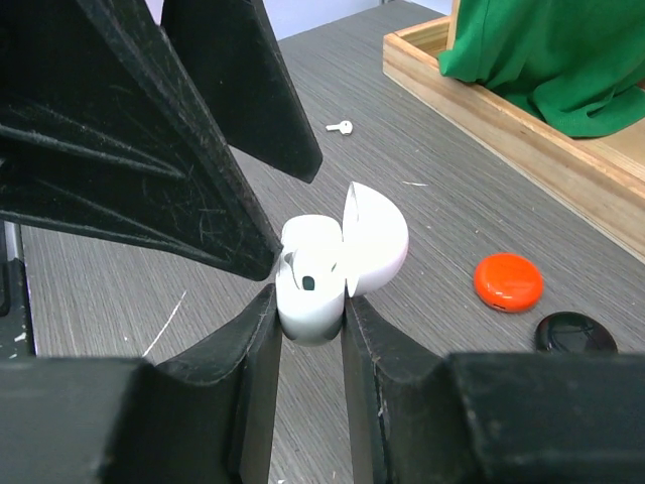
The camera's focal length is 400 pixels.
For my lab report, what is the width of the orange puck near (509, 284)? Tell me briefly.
The orange puck near (509, 284) has a width of 4.8 centimetres.

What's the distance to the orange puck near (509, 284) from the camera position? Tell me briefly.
The distance between the lens and the orange puck near (509, 284) is 29.5 centimetres.

